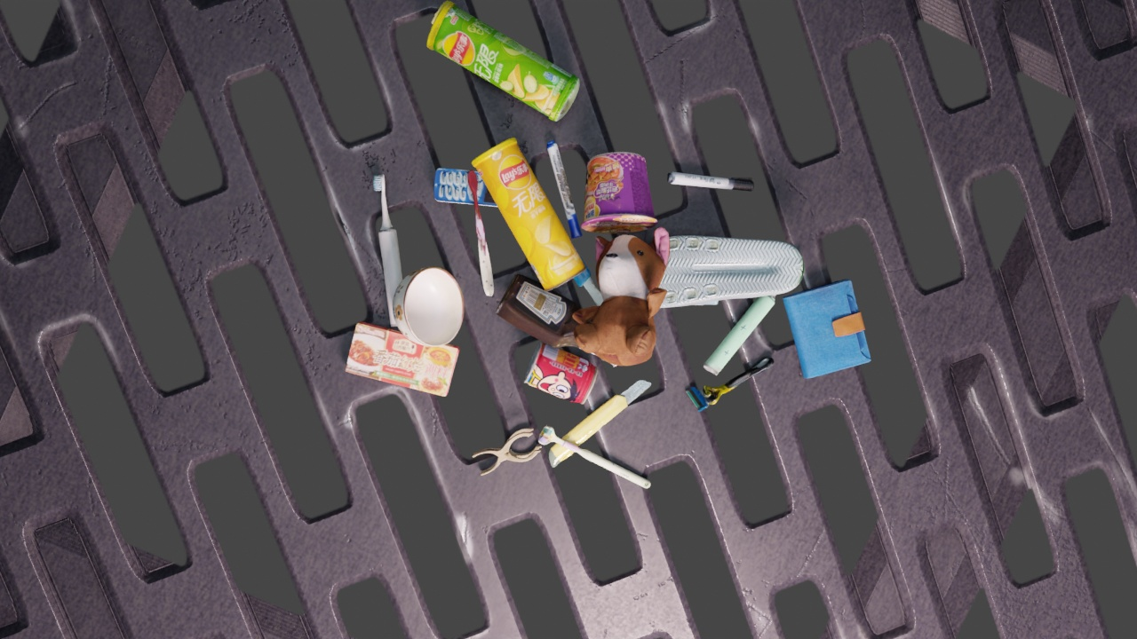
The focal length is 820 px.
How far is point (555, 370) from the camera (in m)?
1.161
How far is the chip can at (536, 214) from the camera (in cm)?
115.8
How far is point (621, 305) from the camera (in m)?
1.072
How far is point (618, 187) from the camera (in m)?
1.118
